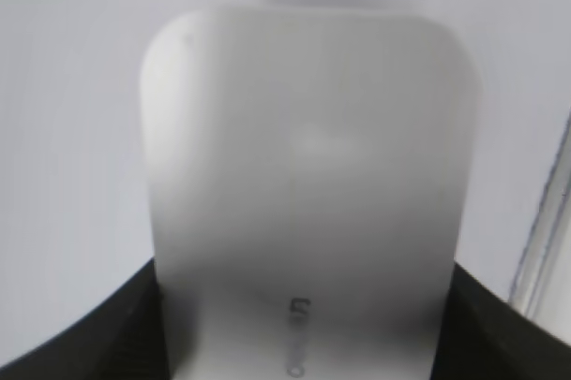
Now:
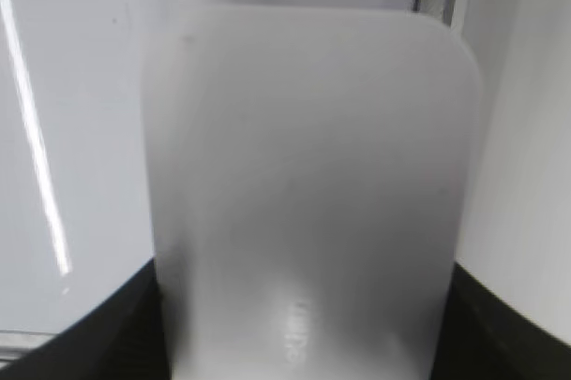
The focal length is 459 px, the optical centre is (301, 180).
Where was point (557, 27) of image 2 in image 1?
out of view
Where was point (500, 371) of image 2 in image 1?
on the gripper
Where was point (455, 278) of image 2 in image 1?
on the gripper
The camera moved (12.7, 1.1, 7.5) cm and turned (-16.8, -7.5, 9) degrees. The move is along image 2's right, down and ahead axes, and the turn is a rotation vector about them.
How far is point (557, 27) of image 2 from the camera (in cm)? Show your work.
Same point in image 1: out of view, so can't triangulate
Estimated depth ≈ 17.3 cm
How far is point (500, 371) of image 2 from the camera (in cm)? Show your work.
Same point in image 1: it moves with the camera, so can't triangulate
Estimated depth ≈ 7.3 cm
